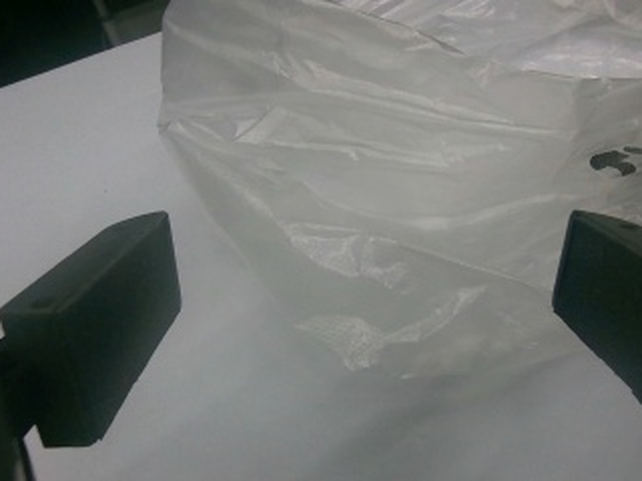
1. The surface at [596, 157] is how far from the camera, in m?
0.136 m.
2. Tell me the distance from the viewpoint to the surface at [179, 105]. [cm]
17.0 cm.
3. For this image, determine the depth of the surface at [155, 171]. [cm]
24.7 cm.
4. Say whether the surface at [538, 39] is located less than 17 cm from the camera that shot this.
No.
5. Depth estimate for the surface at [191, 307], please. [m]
0.174 m.
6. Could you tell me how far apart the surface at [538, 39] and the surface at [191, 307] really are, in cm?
25.8 cm.
